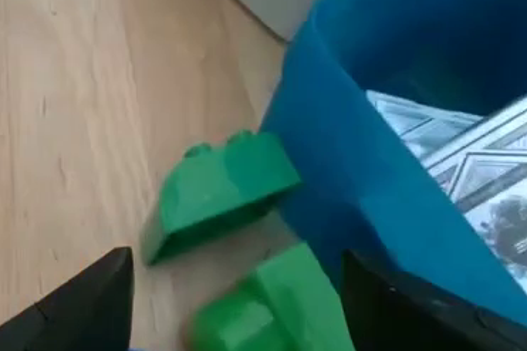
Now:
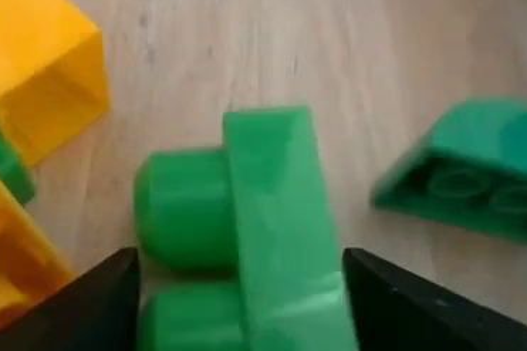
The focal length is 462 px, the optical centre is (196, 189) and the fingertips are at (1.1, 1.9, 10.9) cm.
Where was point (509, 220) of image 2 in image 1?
[233, 229]
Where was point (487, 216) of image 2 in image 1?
[216, 230]
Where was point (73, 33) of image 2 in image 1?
out of view
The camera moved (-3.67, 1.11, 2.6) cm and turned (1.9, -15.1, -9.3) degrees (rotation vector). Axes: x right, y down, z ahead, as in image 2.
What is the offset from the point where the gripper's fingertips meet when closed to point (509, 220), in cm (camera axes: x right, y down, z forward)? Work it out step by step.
In image 1: (233, 229)
Lens distortion: small
With the camera's turn undone = (233, 229) rotated by (-1.9, 15.1, 9.3) degrees = (352, 263)
Parallax in x = 352 - 509 = -157 px
Pixels from centre = 352 - 196 = 156 px
Depth = (focal length * move right - pixels from centre * move ahead) / parallax = (462 * (-3.67) - 156 * 2.6) / (-157) = (-1695.54 - 405.6) / (-157) = -2101.14 / (-157) = 13.4 cm
Right of the camera = (x - centre x) * depth / focal length = (509 - 196) * 13.4 / 462 = 9.1 cm
Down from the camera = (y - centre y) * depth / focal length = (220 - 189) * 13.4 / 462 = 0.9 cm
From the fingertips = (right, down, depth) - fingertips = (9.1, 0.9, 13.4) - (1.1, 1.9, 10.9) = (8.0, -1.0, 2.5) cm
Between the fingers? no
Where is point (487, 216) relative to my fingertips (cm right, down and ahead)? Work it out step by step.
In image 1: (216, 230)
Lens distortion: small
With the camera's turn undone = (216, 230) rotated by (-1.9, 15.1, 9.3) degrees = (333, 261)
Parallax in x = 333 - 487 = -154 px
Pixels from centre = 333 - 196 = 137 px
Depth = (focal length * move right - pixels from centre * move ahead) / parallax = (462 * (-3.67) - 137 * 2.6) / (-154) = (-1695.54 - 356.2) / (-154) = -2051.74 / (-154) = 13.3 cm
Right of the camera = (x - centre x) * depth / focal length = (487 - 196) * 13.3 / 462 = 8.4 cm
Down from the camera = (y - centre y) * depth / focal length = (216 - 189) * 13.3 / 462 = 0.8 cm
From the fingertips = (right, down, depth) - fingertips = (8.4, 0.8, 13.3) - (1.1, 1.9, 10.9) = (7.3, -1.1, 2.4) cm
Between the fingers? no
